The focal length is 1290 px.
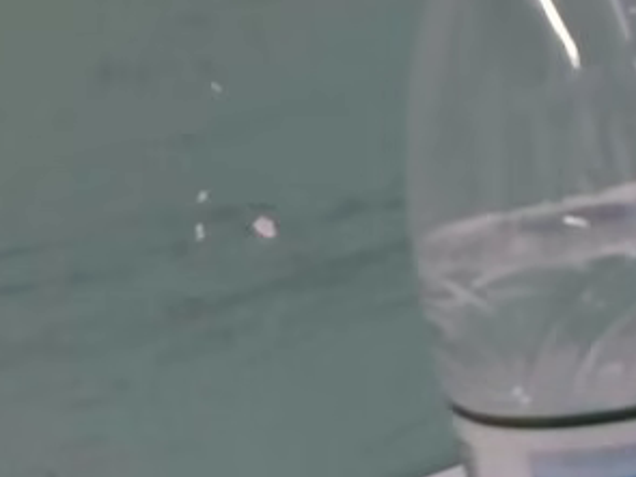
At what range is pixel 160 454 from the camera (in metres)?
0.52

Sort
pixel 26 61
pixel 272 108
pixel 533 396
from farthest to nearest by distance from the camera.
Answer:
pixel 272 108 > pixel 26 61 > pixel 533 396

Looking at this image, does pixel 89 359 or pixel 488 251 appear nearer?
pixel 488 251

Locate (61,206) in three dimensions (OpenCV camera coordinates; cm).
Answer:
(-9.6, -1.2, 49.5)

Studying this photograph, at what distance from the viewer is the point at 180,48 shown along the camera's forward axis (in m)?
0.51

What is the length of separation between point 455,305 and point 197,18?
12.70 inches

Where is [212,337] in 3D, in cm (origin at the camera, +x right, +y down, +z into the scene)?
(-4.2, 4.0, 51.9)

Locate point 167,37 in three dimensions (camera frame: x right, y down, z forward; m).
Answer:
(-0.057, -0.075, 0.505)

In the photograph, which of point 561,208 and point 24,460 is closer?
point 561,208

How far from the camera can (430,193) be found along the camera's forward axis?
0.707ft

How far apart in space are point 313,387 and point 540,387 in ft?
1.12

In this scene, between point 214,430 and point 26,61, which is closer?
point 26,61

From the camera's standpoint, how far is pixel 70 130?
1.622 ft

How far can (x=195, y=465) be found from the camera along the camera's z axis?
520 millimetres

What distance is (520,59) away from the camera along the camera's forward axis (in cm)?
20.4

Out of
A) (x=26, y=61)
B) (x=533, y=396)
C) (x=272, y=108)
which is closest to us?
(x=533, y=396)

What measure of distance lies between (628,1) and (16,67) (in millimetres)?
325

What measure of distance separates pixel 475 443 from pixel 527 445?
0.01m

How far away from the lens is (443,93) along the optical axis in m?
0.21

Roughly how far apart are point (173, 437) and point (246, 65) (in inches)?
5.88

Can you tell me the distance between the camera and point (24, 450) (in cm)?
49.6

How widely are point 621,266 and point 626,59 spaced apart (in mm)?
32

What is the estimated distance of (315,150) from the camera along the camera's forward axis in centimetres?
53.0
